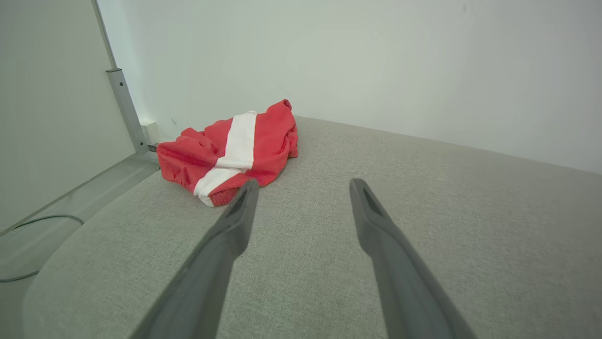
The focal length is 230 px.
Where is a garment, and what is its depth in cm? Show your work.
Pixel: (234, 146)
Edge pixels: (164, 179), (298, 138)
Apparent size = sqrt((298 - 164)^2 + (179 - 138)^2) = 140 px
True size: about 18.7 cm
Distance from the camera = focal length * true size / apparent size = 230 * 18.7 / 140 = 30.7 cm
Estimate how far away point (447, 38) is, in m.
0.491
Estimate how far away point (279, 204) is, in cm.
26.8
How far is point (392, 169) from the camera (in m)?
0.328
